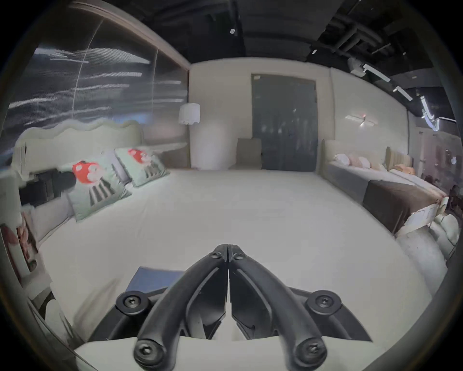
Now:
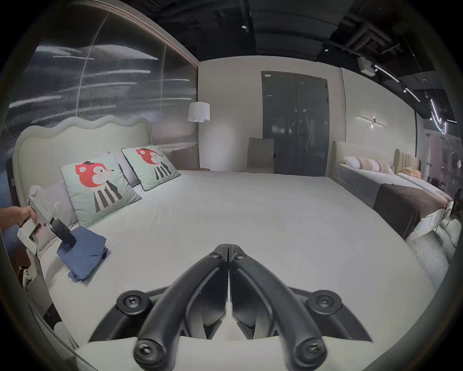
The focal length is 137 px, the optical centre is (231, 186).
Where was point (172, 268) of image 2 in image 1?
[152, 248]
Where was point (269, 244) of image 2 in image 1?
[239, 229]
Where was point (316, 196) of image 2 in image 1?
[296, 190]
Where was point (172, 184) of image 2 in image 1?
[162, 181]
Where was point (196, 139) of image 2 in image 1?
[187, 139]
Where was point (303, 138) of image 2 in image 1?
[292, 137]
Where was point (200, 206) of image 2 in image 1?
[183, 199]
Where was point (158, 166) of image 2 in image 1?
[149, 165]
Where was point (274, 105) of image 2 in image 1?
[263, 105]
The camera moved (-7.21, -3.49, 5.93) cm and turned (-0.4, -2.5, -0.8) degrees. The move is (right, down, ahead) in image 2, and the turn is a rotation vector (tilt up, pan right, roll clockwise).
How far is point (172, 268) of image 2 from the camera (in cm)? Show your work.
In image 1: (152, 248)
Lens distortion: too large to triangulate
Depth ≈ 30.3 cm
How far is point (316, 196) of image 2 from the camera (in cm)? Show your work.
In image 1: (296, 190)
Lens distortion: too large to triangulate
Depth ≈ 73.9 cm
